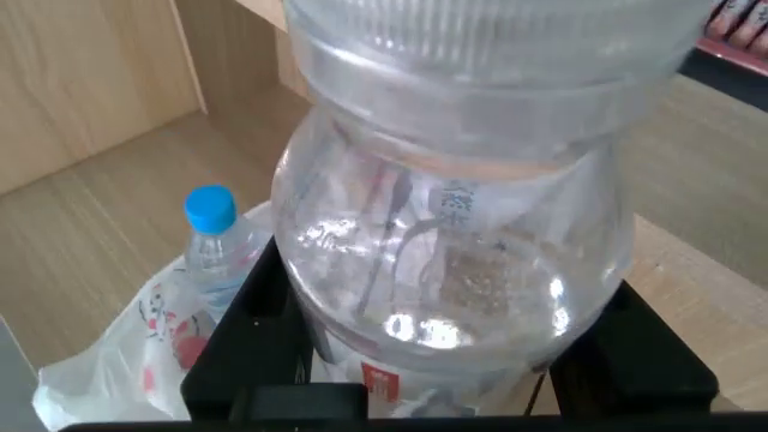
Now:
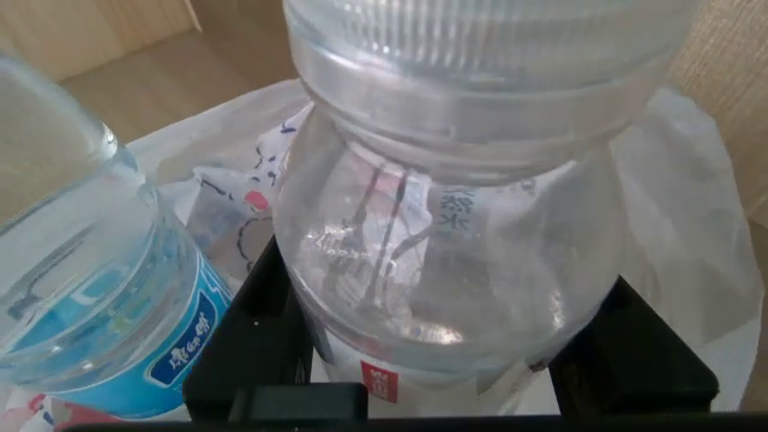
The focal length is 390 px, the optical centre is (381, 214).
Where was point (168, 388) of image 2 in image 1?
hidden
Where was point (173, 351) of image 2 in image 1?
hidden
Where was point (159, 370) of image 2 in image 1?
hidden
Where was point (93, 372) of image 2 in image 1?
hidden
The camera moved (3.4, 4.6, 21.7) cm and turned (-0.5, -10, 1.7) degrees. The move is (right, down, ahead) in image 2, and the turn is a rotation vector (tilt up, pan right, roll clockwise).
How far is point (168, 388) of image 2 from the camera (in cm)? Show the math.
Match in image 1: hidden, so can't triangulate
Depth by eye: about 12.9 cm
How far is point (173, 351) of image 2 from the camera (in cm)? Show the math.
Match in image 1: hidden, so can't triangulate
Depth by eye: about 12.5 cm
